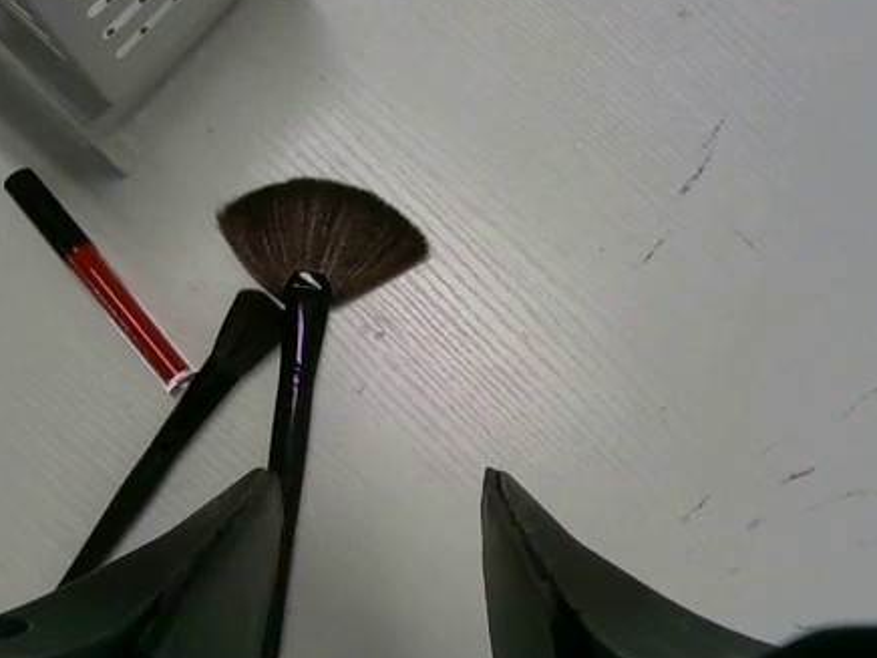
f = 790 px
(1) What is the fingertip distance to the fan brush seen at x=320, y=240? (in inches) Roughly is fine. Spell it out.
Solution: seven inches
